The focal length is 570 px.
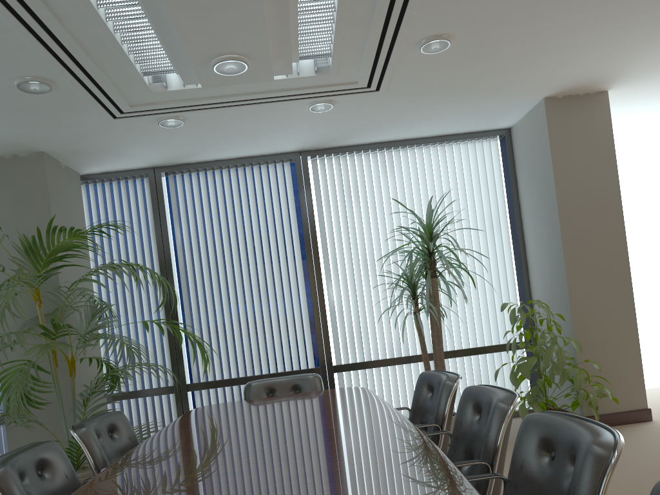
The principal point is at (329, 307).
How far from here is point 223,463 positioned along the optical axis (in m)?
2.45

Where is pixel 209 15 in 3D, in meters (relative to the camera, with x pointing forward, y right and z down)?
(2.79, -0.59, -1.43)

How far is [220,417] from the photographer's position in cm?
365

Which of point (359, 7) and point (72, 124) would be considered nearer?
point (359, 7)

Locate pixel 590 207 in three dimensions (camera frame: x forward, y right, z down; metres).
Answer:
(5.18, 2.38, -0.92)

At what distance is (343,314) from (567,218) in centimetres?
236

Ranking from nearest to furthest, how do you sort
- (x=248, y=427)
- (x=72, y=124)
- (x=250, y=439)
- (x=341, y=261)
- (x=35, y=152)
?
(x=250, y=439) → (x=248, y=427) → (x=72, y=124) → (x=35, y=152) → (x=341, y=261)

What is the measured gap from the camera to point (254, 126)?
196 inches

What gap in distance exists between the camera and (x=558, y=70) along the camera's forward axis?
4.56m

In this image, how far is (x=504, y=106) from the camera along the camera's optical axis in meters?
5.27

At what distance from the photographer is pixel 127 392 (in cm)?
584

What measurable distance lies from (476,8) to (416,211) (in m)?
2.79

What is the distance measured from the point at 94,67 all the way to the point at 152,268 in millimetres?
2710

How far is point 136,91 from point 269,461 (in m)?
2.92

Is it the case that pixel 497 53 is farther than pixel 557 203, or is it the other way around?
pixel 557 203

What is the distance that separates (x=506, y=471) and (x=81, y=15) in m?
4.00

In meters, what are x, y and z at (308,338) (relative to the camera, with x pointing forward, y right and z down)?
(6.01, -0.23, 0.32)

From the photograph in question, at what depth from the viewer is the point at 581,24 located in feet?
12.5

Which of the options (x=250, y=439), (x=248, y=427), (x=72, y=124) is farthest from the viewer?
(x=72, y=124)

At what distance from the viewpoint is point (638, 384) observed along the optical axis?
5.18 metres

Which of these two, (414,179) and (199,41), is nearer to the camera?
(199,41)

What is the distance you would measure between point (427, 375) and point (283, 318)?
2446 mm

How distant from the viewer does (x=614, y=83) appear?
16.5 feet
